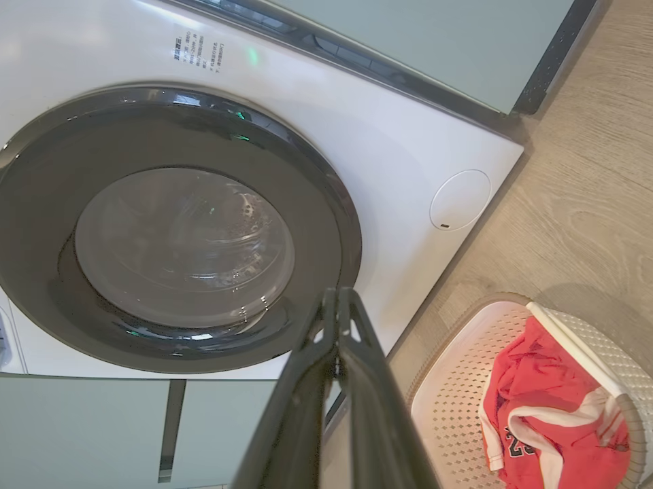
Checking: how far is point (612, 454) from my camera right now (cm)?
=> around 31.3 cm
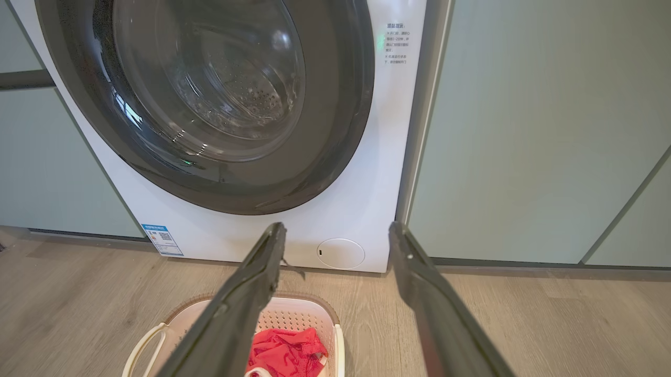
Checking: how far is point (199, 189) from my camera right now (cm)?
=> around 48.0 cm
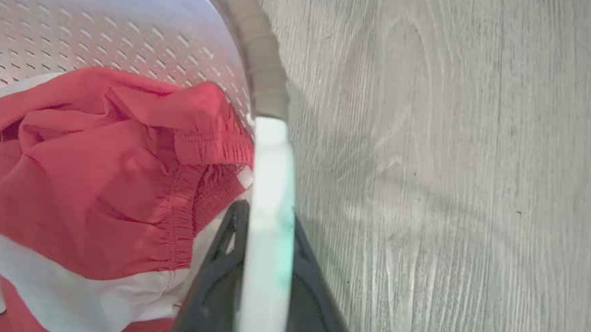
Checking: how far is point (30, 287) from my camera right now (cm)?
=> around 13.1 cm
